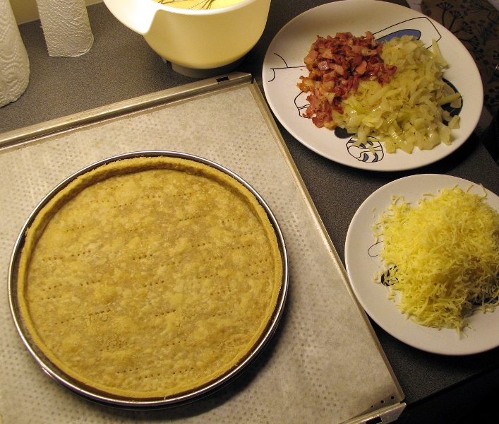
Input: How far does the pre-baked pastry crust at (149, 277) lie from the point of view of this shot (centimetres)?
Output: 67.9 centimeters
Input: How much distance separates the camera from the chopped cooked bacon at (340, 73) (centimetres)?
Output: 78.2 centimeters
Input: I need to know which of the spot at (353, 2) and the spot at (205, 310) is farther from the camera.
Output: The spot at (353, 2)
